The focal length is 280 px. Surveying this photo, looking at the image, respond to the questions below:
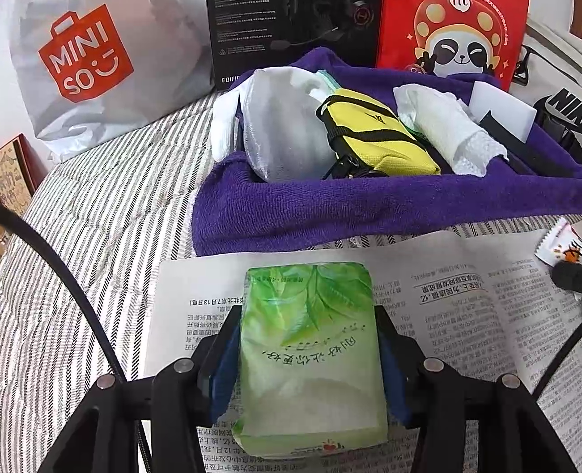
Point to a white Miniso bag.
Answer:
(89, 53)

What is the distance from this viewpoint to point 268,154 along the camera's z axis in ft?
0.455

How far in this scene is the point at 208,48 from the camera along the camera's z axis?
0.922 feet

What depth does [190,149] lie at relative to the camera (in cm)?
22.7

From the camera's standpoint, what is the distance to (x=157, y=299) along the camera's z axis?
0.131m

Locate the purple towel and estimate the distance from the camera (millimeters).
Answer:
(357, 210), 134 millimeters

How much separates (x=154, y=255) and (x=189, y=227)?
0.093ft

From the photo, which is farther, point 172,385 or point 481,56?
point 481,56

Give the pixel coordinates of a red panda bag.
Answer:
(456, 8)

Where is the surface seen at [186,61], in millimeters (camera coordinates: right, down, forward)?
(-125, -204, 258)

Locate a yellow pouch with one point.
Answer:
[375, 134]

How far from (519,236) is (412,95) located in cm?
14.1

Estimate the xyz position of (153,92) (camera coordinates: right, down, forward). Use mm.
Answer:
(-155, -159, 247)

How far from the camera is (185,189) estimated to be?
0.626ft

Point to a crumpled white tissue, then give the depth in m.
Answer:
(442, 125), 0.150 m

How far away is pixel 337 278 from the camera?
0.351 ft

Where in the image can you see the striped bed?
(102, 210)

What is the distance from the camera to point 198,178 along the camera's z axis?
0.649ft

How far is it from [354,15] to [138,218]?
31.9 cm

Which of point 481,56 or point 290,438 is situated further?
point 481,56

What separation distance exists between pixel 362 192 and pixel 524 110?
25.1 centimetres

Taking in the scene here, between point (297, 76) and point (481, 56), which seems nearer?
point (297, 76)

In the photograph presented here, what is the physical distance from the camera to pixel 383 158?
133mm
